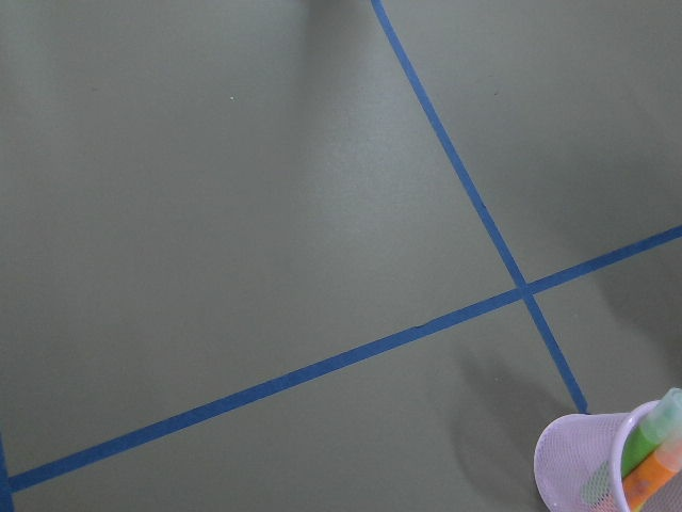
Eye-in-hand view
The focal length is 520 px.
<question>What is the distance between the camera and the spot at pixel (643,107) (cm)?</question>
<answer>Around 53.0 cm.</answer>
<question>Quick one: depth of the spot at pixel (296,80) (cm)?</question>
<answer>Approximately 47.8 cm.</answer>
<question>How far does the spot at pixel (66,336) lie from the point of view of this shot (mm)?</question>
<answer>The camera is 373 mm from the spot at pixel (66,336).</answer>
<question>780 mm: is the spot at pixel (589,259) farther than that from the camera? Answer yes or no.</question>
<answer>no</answer>
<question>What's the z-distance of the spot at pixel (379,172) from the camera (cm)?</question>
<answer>About 45.8 cm.</answer>
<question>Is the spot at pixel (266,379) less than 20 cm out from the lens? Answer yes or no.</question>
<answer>no</answer>
